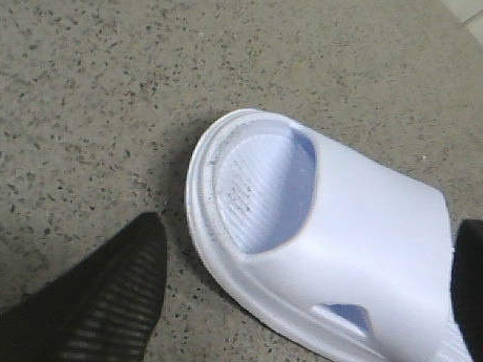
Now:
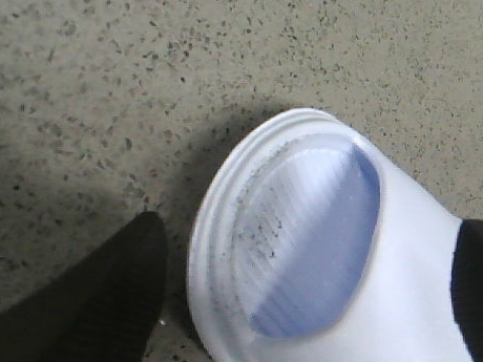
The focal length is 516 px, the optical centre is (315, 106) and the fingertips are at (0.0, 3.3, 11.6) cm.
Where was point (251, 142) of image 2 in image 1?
[212, 130]
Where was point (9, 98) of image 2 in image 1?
[43, 131]
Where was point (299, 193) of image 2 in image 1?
[258, 167]
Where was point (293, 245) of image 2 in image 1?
[262, 203]
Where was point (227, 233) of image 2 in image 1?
[208, 185]
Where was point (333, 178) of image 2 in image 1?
[284, 157]
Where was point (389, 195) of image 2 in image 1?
[322, 153]
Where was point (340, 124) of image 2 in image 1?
[277, 114]
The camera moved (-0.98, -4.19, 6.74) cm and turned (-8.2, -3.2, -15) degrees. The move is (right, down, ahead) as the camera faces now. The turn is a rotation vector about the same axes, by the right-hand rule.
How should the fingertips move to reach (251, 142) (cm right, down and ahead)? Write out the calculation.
Same point in image 1: (212, 130)
Lens distortion: small
Without the rotation = (212, 130) rotated by (8.2, 3.2, 15) degrees = (248, 33)
Shift in y = 33 - 142 = -109 px
Pixels from centre = 33 - 106 = -73 px
Depth = (focal length · move down - pixels from centre · move ahead) / shift = (516 · (-4.19) - (-73) · 6.74) / (-109) = (-2162.04 - (-492.02)) / (-109) = -1670.02 / (-109) = 15.3 cm
Right of the camera = (x - centre x) · depth / focal length = (251 - 315) · 15.3 / 516 = -1.9 cm
Down from the camera = (y - centre y) · depth / focal length = (142 - 106) · 15.3 / 516 = 1.1 cm
From the fingertips = (right, down, depth) - fingertips = (-1.9, 1.1, 15.3) - (0.0, 3.3, 11.6) = (-1.9, -2.2, 3.7) cm
Between the fingers? no
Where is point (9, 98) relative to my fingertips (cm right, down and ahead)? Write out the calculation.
Same point in image 1: (43, 131)
Lens distortion: small
Without the rotation = (43, 131) rotated by (8.2, 3.2, 15) degrees = (88, -9)
Shift in y = -9 - 98 = -107 px
Pixels from centre = -9 - 106 = -115 px
Depth = (focal length · move down - pixels from centre · move ahead) / shift = (516 · (-4.19) - (-115) · 6.74) / (-107) = (-2162.04 - (-775.1)) / (-107) = -1386.94 / (-107) = 13.0 cm
Right of the camera = (x - centre x) · depth / focal length = (9 - 315) · 13.0 / 516 = -7.7 cm
Down from the camera = (y - centre y) · depth / focal length = (98 - 106) · 13.0 / 516 = -0.2 cm
From the fingertips = (right, down, depth) - fingertips = (-7.7, -0.2, 13.0) - (0.0, 3.3, 11.6) = (-7.7, -3.5, 1.4) cm
Between the fingers? no
